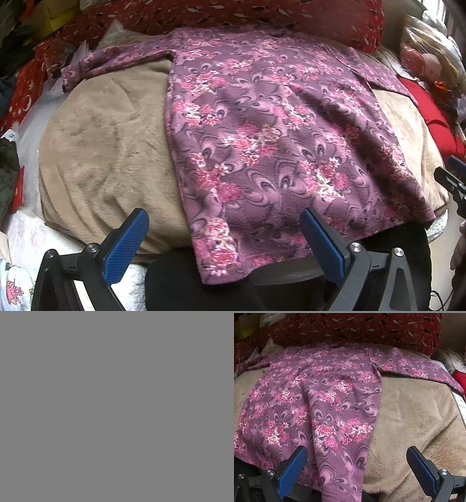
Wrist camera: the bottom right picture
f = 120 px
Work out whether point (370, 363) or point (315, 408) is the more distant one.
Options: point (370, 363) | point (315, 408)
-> point (370, 363)
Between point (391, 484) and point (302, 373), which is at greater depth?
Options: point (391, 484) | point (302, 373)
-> point (302, 373)
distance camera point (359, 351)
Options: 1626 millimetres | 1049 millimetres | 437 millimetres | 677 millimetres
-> 437 millimetres
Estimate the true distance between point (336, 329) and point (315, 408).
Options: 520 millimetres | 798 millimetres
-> 520 millimetres
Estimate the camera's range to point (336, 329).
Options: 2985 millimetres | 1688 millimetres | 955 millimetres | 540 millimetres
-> 540 millimetres
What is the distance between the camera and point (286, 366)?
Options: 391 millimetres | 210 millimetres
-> 391 millimetres
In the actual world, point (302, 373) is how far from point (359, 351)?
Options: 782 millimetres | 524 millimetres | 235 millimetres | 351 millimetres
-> 235 millimetres
